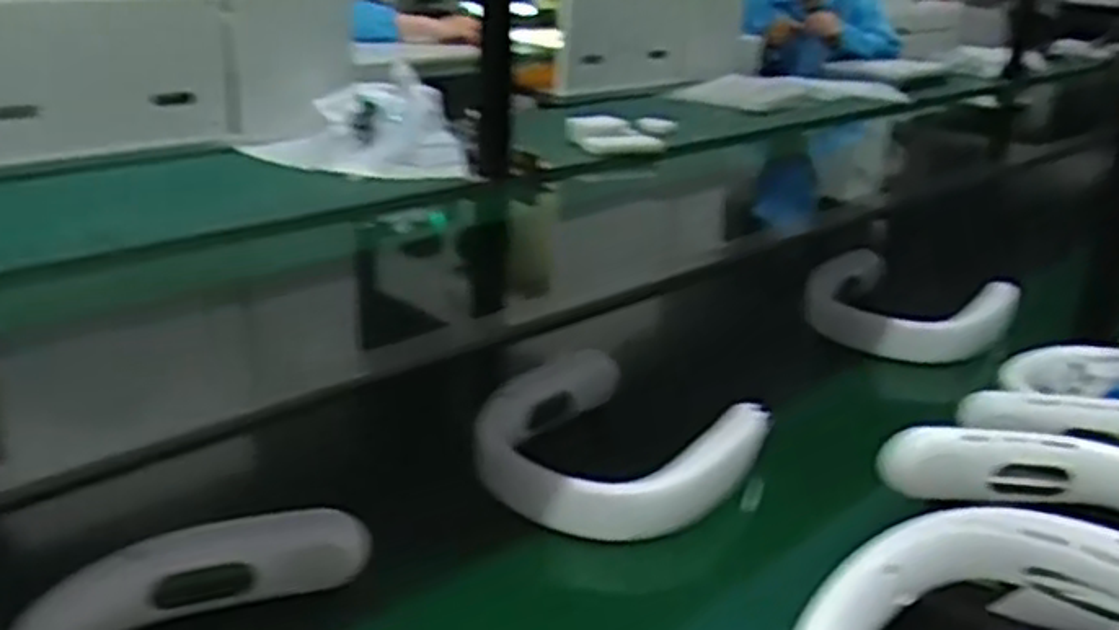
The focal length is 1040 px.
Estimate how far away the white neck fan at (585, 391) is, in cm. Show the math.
Opposite edges: (481, 408), (733, 492)
Real span ≈ 20.2 cm
Apparent span = √((733 - 481)² + (492 - 408)²) = 266 px
Depth = focal length · real span / apparent span = 1040 · 20.2 / 266 = 79.0 cm
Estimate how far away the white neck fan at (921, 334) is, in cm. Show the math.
Opposite edges: (805, 287), (1006, 333)
Real span ≈ 21.5 cm
Apparent span = √((1006 - 805)² + (333 - 287)²) = 206 px
Depth = focal length · real span / apparent span = 1040 · 21.5 / 206 = 108.5 cm
